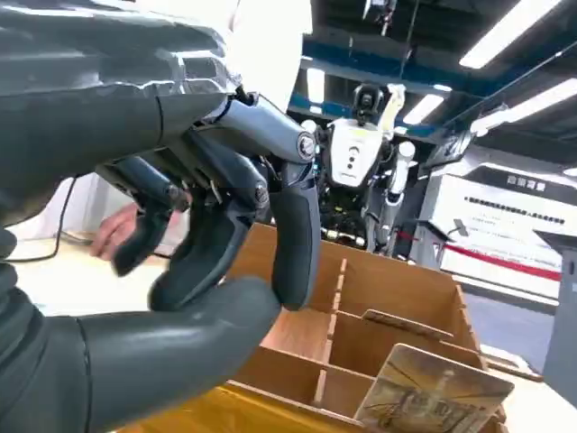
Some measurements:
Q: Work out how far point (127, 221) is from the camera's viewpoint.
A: 63.6 centimetres
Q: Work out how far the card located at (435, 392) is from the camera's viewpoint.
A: 18.5 centimetres
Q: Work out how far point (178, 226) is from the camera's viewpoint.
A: 77.7 centimetres
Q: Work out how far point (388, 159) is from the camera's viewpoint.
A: 216.1 centimetres
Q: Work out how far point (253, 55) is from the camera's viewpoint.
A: 74.2 centimetres
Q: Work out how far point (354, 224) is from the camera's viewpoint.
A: 220.3 centimetres
